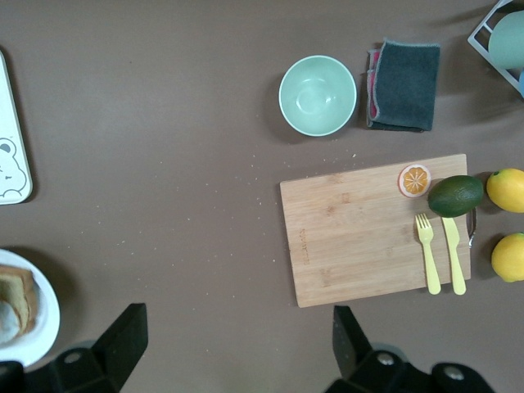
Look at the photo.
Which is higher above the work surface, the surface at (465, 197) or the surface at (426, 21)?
surface at (465, 197)
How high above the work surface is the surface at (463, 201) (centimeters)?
8
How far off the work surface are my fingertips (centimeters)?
40
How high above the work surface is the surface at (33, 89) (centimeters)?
0
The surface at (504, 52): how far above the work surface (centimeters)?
7
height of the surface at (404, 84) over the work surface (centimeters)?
2
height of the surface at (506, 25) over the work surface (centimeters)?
8
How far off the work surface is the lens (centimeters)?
55
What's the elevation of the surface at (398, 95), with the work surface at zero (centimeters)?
3
